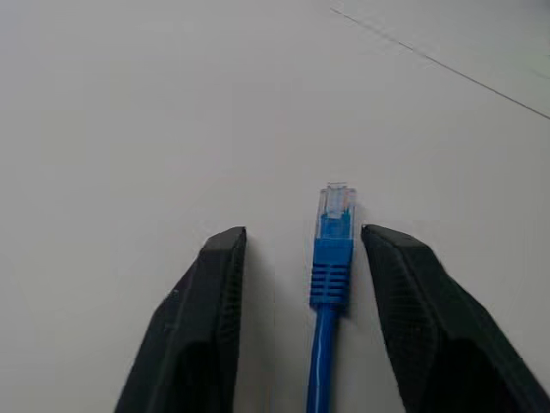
Prompt: How much distance separates the camera from the spot at pixel 206,267? (Unit: meters) Roughly is fine.
Response: 0.07

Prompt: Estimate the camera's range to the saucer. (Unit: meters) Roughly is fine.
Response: not found

